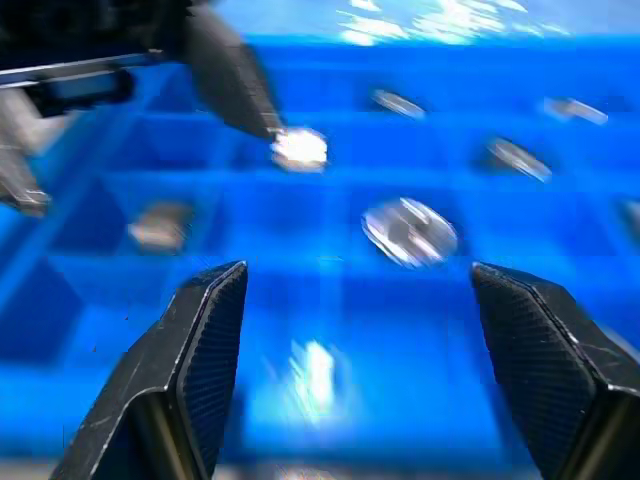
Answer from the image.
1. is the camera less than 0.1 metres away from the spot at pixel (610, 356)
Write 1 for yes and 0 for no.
1
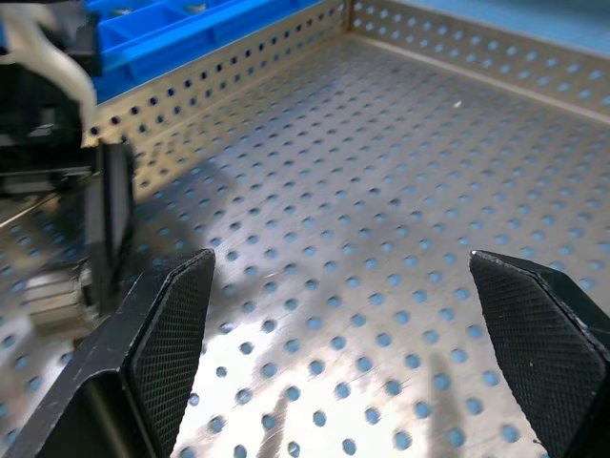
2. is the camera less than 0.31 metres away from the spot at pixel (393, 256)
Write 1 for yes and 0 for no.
1
